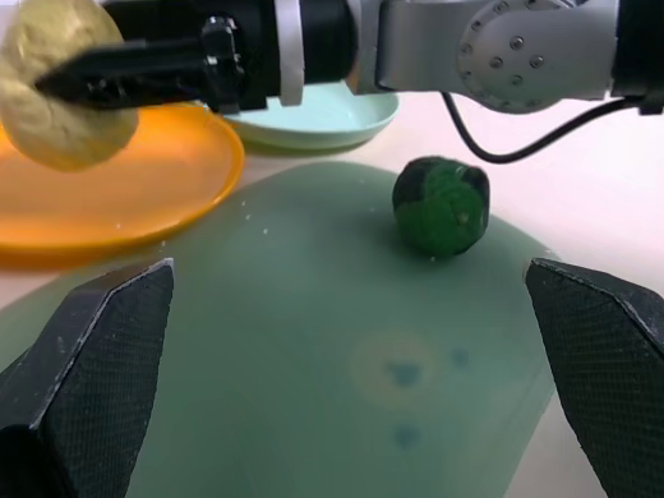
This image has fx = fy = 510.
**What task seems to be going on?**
A robot arm seems to be moving a pale yellow object onto or off an orange plate.

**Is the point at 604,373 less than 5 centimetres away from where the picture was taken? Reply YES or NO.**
NO

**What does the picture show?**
A robot arm holds a pale yellow object near an orange plate, with a round green object on a green surface, seen from between another gripper's fingers.

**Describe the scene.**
A robot arm with a black gripper holds a pale yellow, bumpy object over an orange plate at the left. A dark green round object sits on a large green mat or plate, and a pale mint dish is behind the arm. Two black gripper fingers frame the view at the lower left and right, and the surface underneath is whitish.

